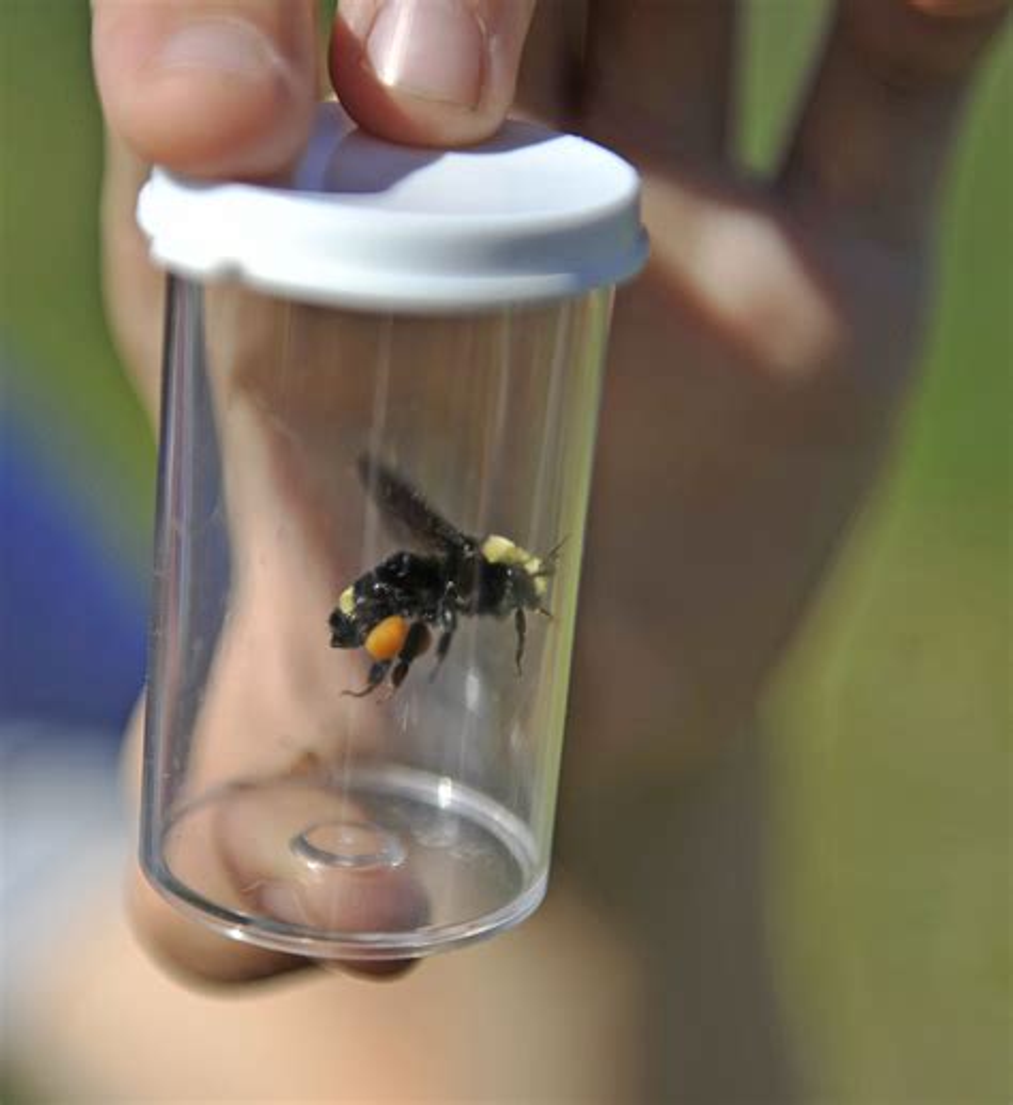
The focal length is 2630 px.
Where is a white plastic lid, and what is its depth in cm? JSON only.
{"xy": [411, 223], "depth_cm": 15.7}
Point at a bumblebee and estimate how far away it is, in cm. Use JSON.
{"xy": [430, 584], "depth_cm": 19.0}
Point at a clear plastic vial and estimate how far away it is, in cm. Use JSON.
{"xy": [370, 535], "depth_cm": 19.2}
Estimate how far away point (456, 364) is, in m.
0.183
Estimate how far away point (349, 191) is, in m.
0.162
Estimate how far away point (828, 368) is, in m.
0.252
